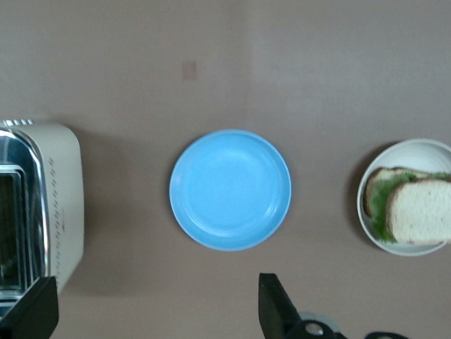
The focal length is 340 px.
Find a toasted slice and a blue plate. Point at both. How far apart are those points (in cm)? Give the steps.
Toasted slice: pixel (423, 206), depth ≈ 53.4 cm
Blue plate: pixel (230, 185), depth ≈ 56.5 cm
Offset in the image plane ≈ 30.4 cm
Depth offset = 56.5 - 53.4 = 3.1 cm
Distance = √(offset in the image plane² + depth offset²) = √(30.4² + 3.1²) = 30.6 cm
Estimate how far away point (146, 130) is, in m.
0.56
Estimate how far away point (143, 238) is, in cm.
57.6
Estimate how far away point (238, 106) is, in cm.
55.7
